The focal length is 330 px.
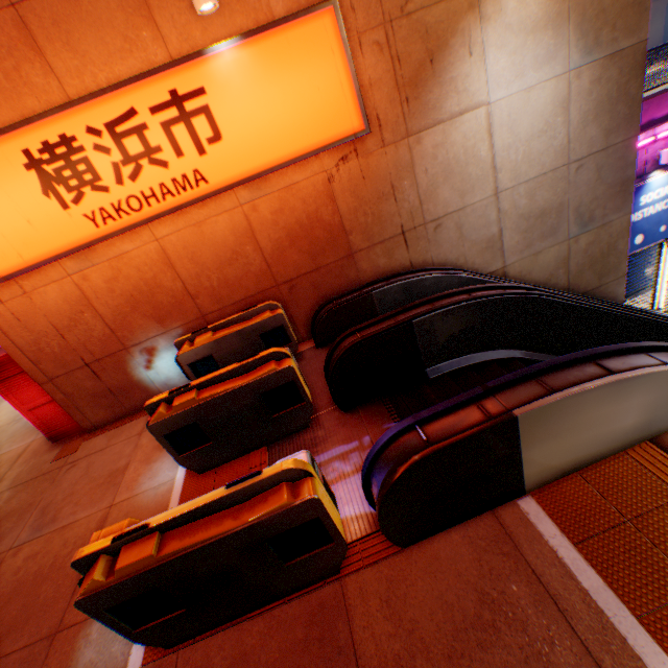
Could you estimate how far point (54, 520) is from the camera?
193 inches

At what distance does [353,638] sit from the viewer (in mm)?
2582

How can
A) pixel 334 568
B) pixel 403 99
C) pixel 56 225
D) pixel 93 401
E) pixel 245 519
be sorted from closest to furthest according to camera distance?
pixel 245 519
pixel 334 568
pixel 56 225
pixel 403 99
pixel 93 401

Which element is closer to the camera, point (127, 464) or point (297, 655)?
point (297, 655)

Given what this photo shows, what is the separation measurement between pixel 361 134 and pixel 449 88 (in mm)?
1670

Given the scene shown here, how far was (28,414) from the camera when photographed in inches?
255

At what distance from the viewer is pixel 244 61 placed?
4590 mm

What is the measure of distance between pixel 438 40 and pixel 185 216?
15.7 ft

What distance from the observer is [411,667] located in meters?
2.34

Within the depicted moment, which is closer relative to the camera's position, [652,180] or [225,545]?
[225,545]

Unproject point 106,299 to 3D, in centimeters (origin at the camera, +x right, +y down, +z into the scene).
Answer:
(-389, -60, 572)

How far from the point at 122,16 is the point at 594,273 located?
9710 mm

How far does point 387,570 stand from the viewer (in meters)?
2.89

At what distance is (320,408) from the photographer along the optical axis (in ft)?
16.2

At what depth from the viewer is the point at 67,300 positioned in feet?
18.4

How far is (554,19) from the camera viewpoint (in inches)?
209

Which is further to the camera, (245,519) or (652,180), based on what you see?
(652,180)

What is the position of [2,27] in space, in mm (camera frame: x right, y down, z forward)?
(-4089, -3780, 4121)

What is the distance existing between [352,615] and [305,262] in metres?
5.03

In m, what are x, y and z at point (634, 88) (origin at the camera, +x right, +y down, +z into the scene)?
(5.43, -4.45, 6.04)

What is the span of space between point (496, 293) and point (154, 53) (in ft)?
18.4

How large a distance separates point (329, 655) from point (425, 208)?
20.5 feet

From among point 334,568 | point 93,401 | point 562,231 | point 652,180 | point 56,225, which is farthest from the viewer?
point 652,180
